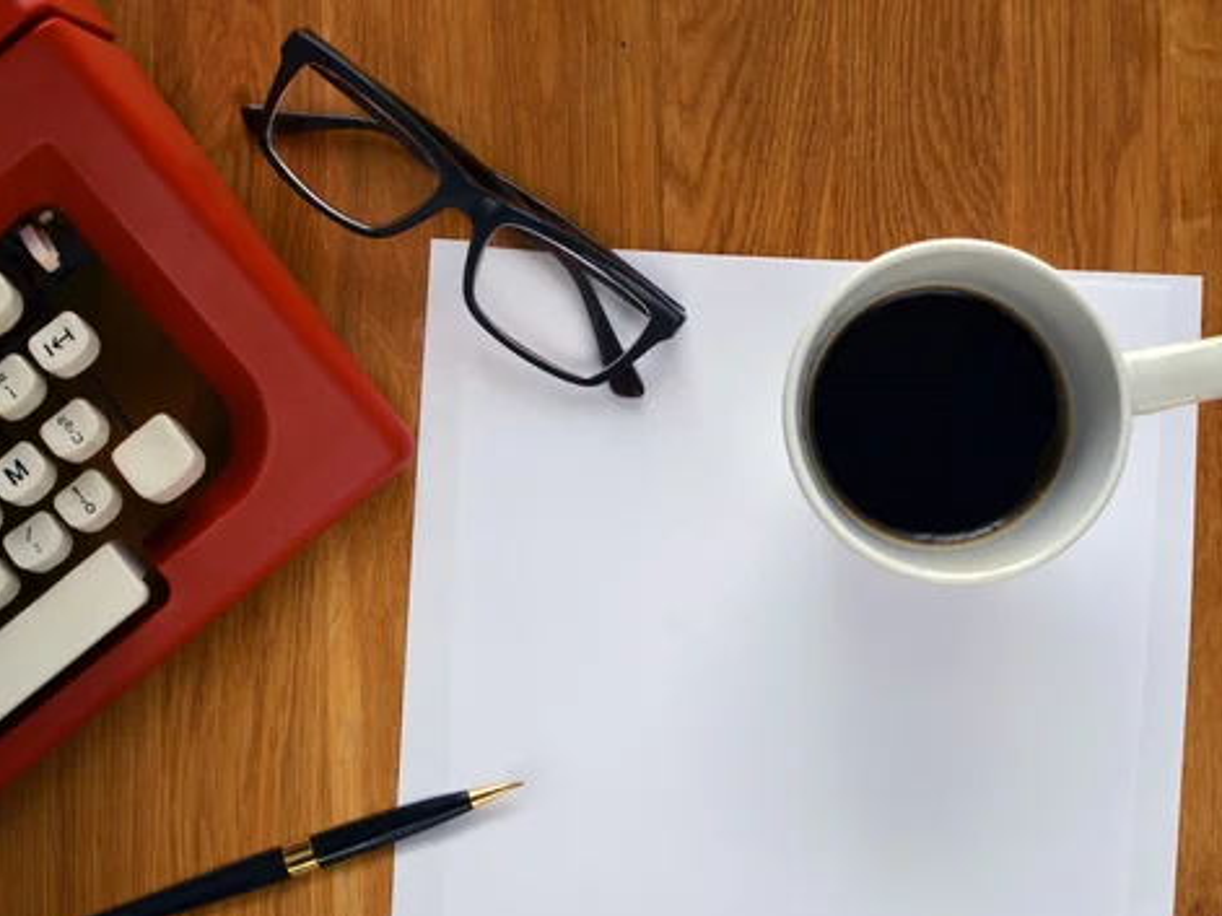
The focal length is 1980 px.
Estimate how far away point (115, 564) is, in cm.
49.9
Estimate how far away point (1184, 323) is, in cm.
53.5
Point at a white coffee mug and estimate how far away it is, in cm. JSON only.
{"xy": [1085, 395], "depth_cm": 48.1}
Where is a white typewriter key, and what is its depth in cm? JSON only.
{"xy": [159, 460], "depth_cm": 49.9}
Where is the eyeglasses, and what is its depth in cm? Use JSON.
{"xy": [507, 221], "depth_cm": 51.5}
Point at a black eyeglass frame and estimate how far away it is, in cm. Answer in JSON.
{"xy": [476, 206], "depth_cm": 51.6}
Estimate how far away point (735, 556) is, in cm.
53.4
